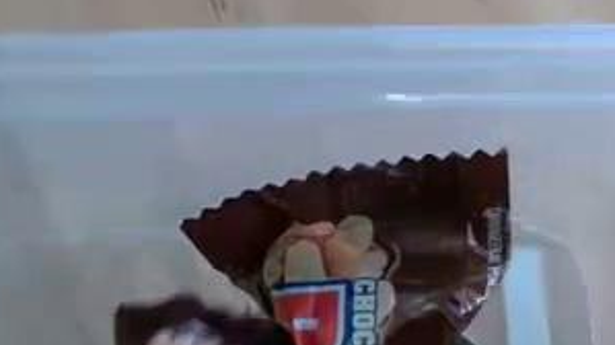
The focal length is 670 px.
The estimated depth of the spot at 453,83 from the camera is 20 centimetres.
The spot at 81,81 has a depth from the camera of 20 centimetres.
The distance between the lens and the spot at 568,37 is 21 centimetres.
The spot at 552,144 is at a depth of 20 centimetres.
